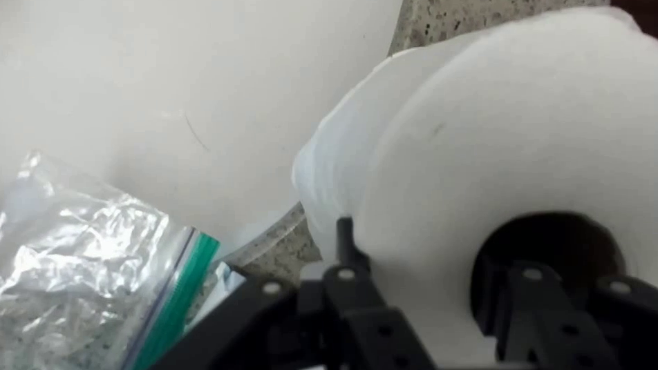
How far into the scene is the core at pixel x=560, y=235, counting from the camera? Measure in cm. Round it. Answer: 16 centimeters
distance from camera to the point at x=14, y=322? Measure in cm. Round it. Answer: 24 centimeters
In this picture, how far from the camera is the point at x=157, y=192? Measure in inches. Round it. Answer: 13 inches
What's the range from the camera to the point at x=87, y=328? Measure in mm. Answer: 244 millimeters
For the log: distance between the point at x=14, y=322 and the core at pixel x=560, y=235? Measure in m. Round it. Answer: 0.24 meters
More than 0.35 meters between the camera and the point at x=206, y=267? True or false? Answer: false
